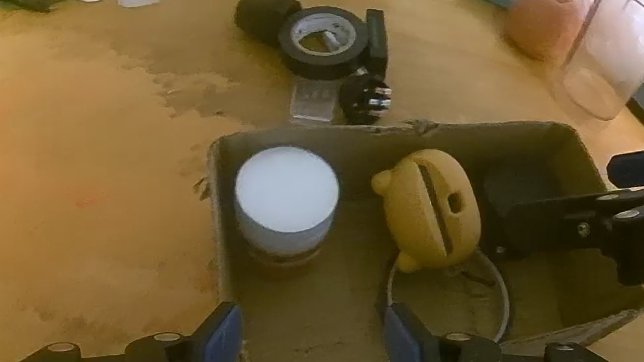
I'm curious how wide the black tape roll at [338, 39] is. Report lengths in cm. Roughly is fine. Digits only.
7
